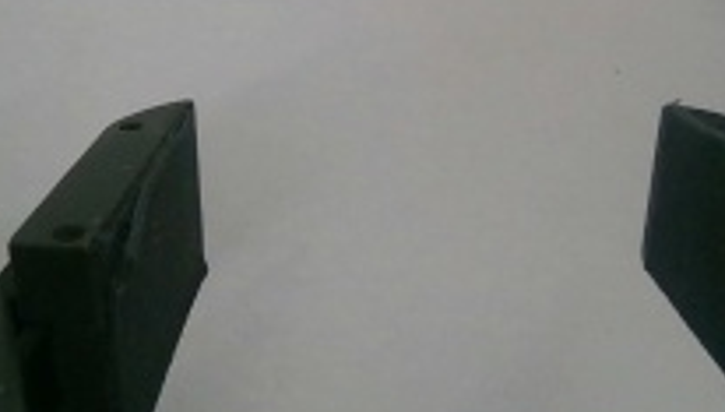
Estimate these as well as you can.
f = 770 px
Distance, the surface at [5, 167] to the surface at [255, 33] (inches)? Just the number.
2.9
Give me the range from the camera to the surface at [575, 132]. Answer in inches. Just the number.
9.4
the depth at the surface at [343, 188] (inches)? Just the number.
7.5
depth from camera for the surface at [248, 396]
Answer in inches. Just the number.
6.3
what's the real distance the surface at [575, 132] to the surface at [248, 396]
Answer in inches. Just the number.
5.3
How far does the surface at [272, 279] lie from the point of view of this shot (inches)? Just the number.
6.8
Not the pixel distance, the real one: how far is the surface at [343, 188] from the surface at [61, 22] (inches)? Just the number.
3.1
